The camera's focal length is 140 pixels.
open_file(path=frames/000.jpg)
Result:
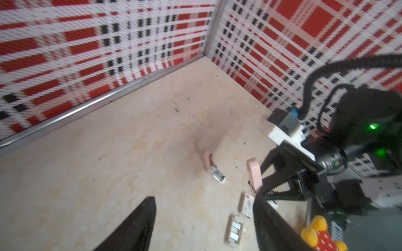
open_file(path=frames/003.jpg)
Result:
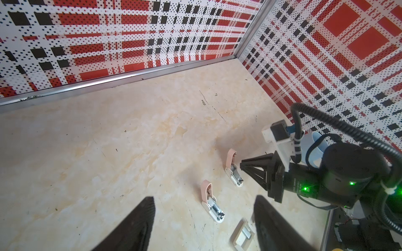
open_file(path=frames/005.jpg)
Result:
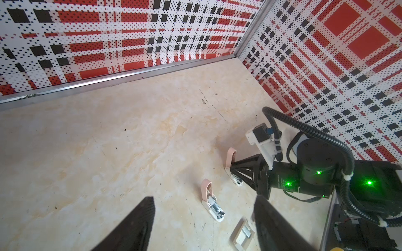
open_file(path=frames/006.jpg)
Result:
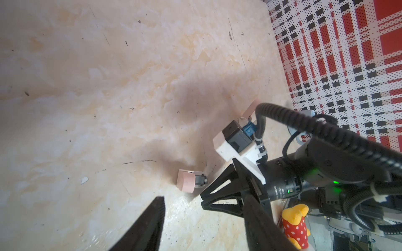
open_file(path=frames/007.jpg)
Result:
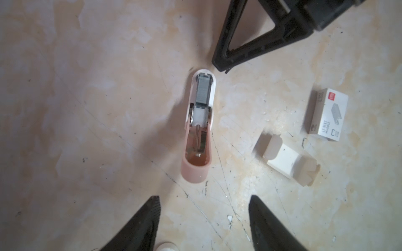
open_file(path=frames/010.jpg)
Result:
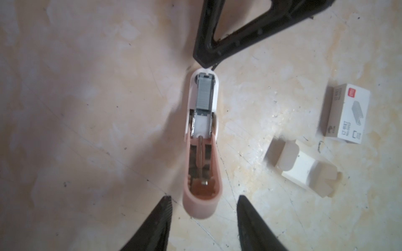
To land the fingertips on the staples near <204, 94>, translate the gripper 0.002m to the right, 0.052m up and 0.067m forward.
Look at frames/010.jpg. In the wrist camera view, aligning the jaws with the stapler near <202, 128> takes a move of 0.000m to the left and 0.027m up.
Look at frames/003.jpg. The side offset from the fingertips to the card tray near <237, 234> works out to 0.084m to the right.
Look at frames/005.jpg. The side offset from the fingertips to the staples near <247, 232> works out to 0.111m to the right.
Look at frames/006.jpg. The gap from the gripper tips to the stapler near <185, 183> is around 0.138m.
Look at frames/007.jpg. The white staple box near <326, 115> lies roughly 0.174m from the fingertips.
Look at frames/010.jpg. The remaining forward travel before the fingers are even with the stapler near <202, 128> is 0.051m.
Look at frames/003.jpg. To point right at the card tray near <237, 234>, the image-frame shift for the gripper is down.
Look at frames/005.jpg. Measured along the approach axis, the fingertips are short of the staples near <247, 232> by 0.142m.
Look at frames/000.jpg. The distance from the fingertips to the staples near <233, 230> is 0.364m.
